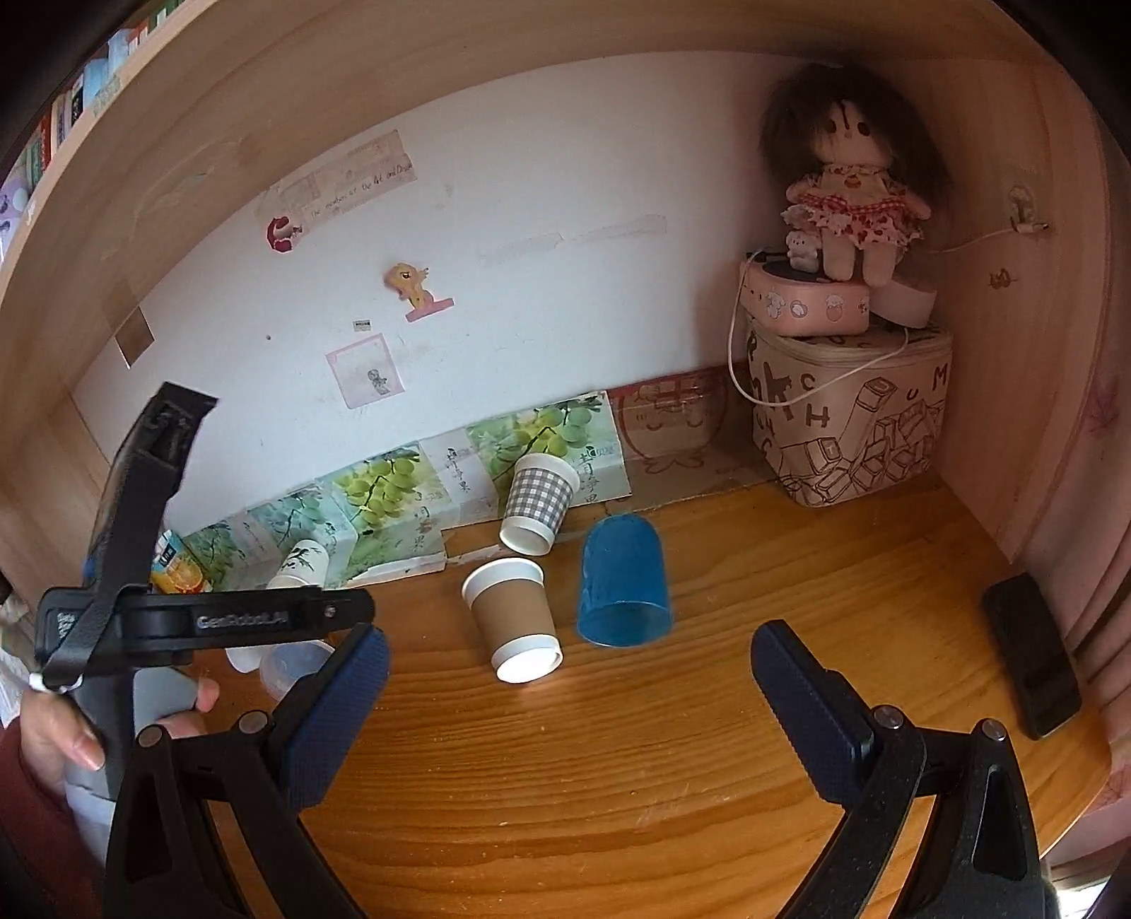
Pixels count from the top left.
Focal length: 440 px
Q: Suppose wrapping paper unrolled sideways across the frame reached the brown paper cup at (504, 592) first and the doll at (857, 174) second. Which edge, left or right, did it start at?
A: left
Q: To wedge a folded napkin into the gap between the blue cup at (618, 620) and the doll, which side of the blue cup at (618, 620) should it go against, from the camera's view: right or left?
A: right
